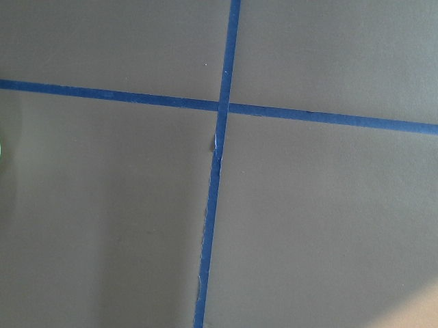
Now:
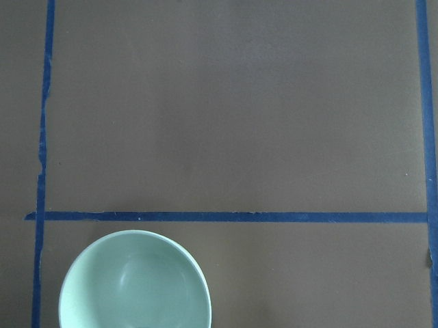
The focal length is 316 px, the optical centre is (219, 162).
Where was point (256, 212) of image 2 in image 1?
[67, 86]
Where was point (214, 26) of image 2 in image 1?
out of view
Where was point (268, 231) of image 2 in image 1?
[75, 105]
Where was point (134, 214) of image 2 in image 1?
out of view
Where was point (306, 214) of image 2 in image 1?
[112, 93]
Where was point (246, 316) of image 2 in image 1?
[46, 180]
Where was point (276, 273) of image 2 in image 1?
[78, 144]
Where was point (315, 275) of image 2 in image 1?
[112, 148]
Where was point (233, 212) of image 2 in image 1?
[45, 84]
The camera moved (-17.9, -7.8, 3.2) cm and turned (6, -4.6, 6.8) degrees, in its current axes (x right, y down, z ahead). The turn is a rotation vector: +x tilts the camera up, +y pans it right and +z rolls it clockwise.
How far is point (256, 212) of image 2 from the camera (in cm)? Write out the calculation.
In image 1: (67, 86)
Lens distortion: small
Corrected for the turn = (67, 86) rotated by (-6, 4.6, -6.8) degrees = (94, 138)
Parallax in x = 94 − 256 = -162 px
Pixels from centre = 94 − 219 = -125 px
Depth = (focal length × move right − pixels from centre × move ahead) / parallax = (316 × (-17.9) − (-125) × 3.2) / (-162) = (-5656.4 − (-400)) / (-162) = -5256.4 / (-162) = 32.4 cm
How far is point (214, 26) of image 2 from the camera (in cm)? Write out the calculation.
In image 1: out of view, so can't triangulate
Depth ≈ 34.1 cm
